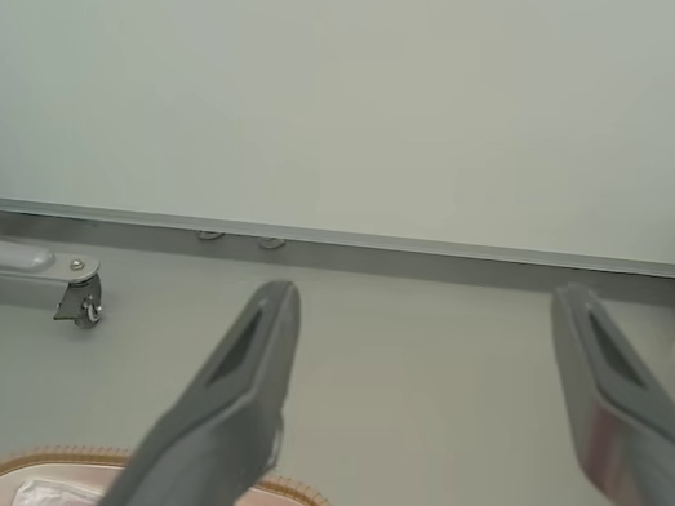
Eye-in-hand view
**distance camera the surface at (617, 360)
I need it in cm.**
8.8

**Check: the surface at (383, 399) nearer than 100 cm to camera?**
Yes.

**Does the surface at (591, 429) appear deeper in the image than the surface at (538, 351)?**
No.

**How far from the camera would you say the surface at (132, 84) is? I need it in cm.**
76.3

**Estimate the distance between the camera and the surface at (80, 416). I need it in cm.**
70.8

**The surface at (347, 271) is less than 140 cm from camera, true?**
Yes.

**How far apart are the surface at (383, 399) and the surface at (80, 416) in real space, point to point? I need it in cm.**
32.6

